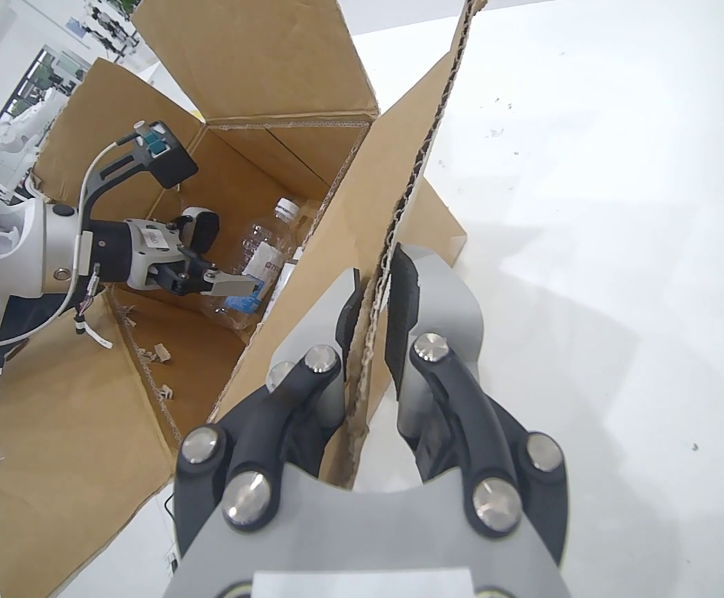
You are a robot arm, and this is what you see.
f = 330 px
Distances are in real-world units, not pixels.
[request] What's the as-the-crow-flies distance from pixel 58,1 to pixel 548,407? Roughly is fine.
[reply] 787cm.
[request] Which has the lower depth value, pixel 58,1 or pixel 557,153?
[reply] Pixel 557,153.
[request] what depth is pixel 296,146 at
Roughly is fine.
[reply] 30cm.
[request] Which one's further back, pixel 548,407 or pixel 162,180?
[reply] Pixel 162,180.
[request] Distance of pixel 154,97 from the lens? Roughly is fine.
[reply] 32cm.
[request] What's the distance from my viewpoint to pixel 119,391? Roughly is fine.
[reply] 25cm.
